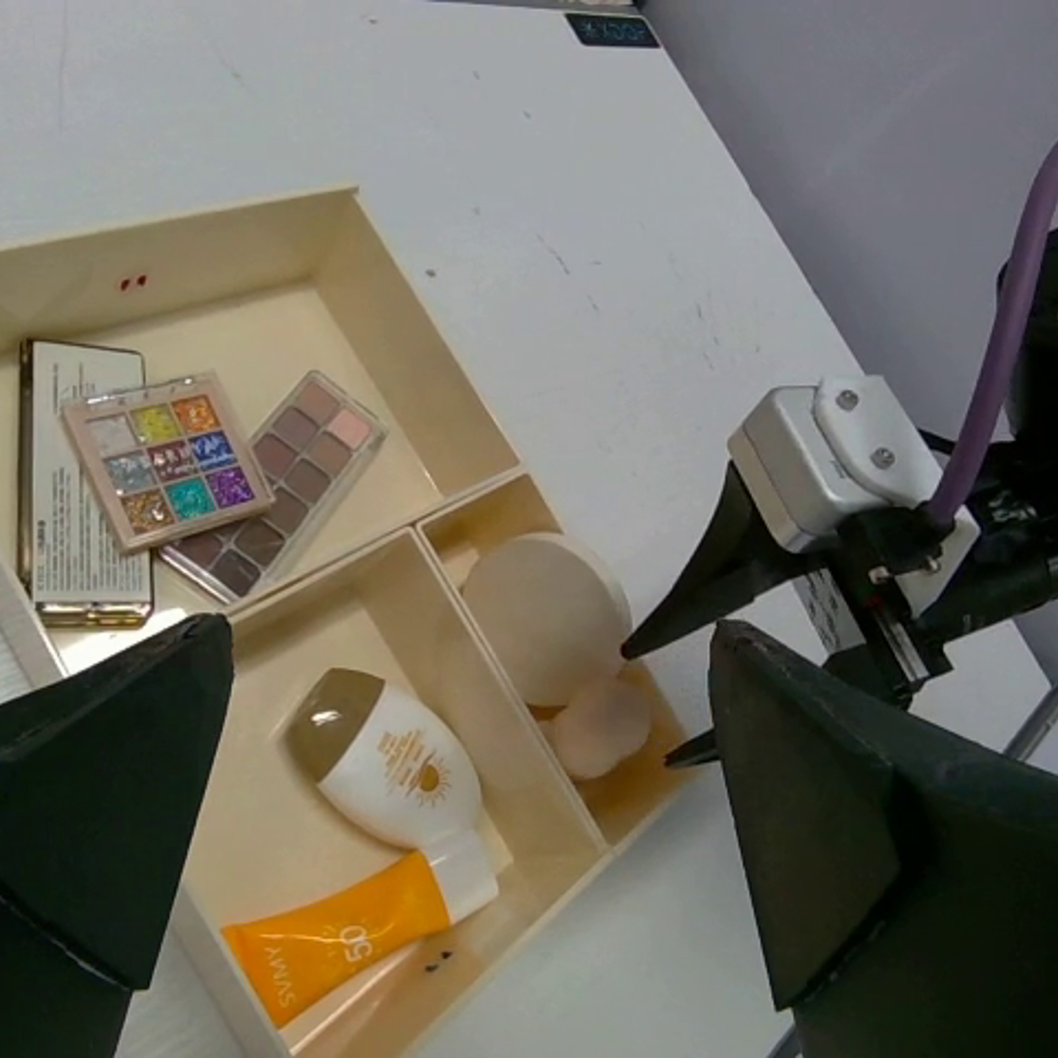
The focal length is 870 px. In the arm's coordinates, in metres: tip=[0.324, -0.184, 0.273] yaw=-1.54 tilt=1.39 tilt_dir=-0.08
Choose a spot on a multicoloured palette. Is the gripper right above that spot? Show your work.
Multicoloured palette: at (173, 472)
Going straight down, the gripper lands at: (162, 831)
Error right in the picture ≈ -0.026 m
Error up in the picture ≈ 0.147 m
Picture right, in the arm's axes = (cos(yaw), sin(yaw)) = (cos(-1.54), sin(-1.54)) = (0.031, -1.000)
Picture up, in the arm's axes = (-sin(yaw), cos(yaw)) = (1.000, 0.031)
Move = error right × picture right + error up × picture up = -0.026 × (0.031, -1.000) + 0.147 × (1.000, 0.031) = (0.146, 0.031) m
Goal = tip + move = (0.324, -0.184) + (0.146, 0.031) = (0.470, -0.153) m
Distance to move = √(0.146² + 0.031²) = 0.149 m
Lined up (within 0.02 m)? 0.149 ≥ 0.02, so no
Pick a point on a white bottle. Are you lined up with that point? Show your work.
White bottle: at (384, 759)
Going straight down, the gripper lands at: (162, 831)
Error right in the picture ≈ 0.082 m
Error up in the picture ≈ 0.033 m
Picture right, in the arm's axes = (cos(yaw), sin(yaw)) = (cos(-1.54), sin(-1.54)) = (0.031, -1.000)
Picture up, in the arm's axes = (-sin(yaw), cos(yaw)) = (1.000, 0.031)
Move = error right × picture right + error up × picture up = 0.082 × (0.031, -1.000) + 0.033 × (1.000, 0.031) = (0.036, -0.081) m
Goal = tip + move = (0.324, -0.184) + (0.036, -0.081) = (0.360, -0.265) m
Distance to move = √(0.036² + (-0.081)²) = 0.089 m
Lined up (within 0.02 m)? 0.089 ≥ 0.02, so no
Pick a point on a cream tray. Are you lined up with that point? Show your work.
Cream tray: at (261, 292)
Going straight down, the gripper lands at: (162, 831)
Error right in the picture ≈ 0.000 m
Error up in the picture ≈ 0.275 m
Picture right, in the arm's axes = (cos(yaw), sin(yaw)) = (cos(-1.54), sin(-1.54)) = (0.031, -1.000)
Picture up, in the arm's axes = (-sin(yaw), cos(yaw)) = (1.000, 0.031)
Move = error right × picture right + error up × picture up = 0.000 × (0.031, -1.000) + 0.275 × (1.000, 0.031) = (0.275, 0.009) m
Goal = tip + move = (0.324, -0.184) + (0.275, 0.009) = (0.599, -0.175) m
Distance to move = √(0.275² + 0.009²) = 0.275 m
Lined up (within 0.02 m)? 0.275 ≥ 0.02, so no
